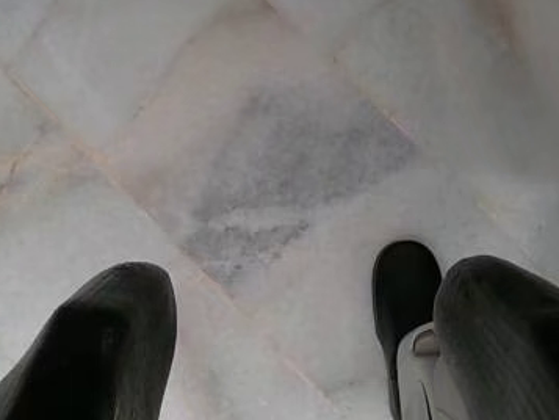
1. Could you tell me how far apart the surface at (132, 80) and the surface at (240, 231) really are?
It comes to 20.1 cm.
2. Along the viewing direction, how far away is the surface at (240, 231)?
Roughly 67.5 cm from the viewpoint.
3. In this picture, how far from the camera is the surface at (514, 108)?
The camera is 64.6 cm from the surface at (514, 108).
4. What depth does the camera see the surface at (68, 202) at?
Around 70.0 cm.
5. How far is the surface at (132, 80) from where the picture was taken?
Maybe 69.3 cm.
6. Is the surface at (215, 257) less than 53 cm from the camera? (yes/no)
No.
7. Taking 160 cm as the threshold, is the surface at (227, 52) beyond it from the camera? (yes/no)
No.
